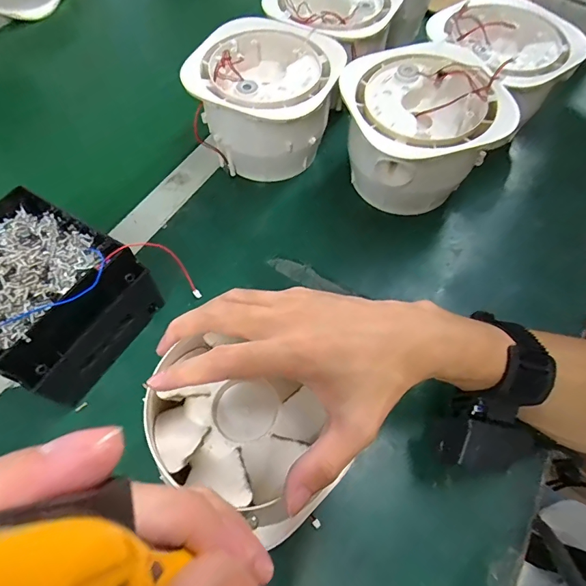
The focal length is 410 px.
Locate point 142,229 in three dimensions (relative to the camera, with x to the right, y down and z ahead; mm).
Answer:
(-154, -65, 416)

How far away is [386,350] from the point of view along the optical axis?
22.4 centimetres

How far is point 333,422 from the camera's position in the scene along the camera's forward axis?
0.211 meters

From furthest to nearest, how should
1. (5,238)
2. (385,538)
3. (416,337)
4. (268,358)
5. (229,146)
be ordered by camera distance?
1. (229,146)
2. (5,238)
3. (385,538)
4. (416,337)
5. (268,358)

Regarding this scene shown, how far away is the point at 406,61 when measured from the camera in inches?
15.69

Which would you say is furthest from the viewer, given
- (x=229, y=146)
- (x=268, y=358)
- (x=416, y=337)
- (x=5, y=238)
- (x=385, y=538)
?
(x=229, y=146)

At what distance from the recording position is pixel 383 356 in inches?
8.73

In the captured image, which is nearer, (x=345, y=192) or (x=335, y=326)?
(x=335, y=326)

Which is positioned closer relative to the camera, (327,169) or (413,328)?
(413,328)

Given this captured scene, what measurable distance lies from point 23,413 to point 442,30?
0.543 m

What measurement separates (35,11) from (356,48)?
51.7cm

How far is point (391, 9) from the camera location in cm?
45.1

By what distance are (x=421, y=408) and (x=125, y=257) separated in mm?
257

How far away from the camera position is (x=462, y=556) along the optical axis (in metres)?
0.274

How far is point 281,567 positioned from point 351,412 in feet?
0.467

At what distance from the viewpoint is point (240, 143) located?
0.403m

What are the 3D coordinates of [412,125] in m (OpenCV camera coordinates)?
(0.108, -0.150, 0.365)

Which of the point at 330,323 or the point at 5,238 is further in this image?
the point at 5,238

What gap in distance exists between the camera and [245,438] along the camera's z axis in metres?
0.243

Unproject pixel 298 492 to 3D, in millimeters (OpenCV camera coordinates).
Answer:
(3, 96, 197)

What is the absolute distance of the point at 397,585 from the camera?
10.54 inches

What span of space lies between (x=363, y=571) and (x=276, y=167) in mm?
363

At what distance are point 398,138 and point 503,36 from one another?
248 millimetres
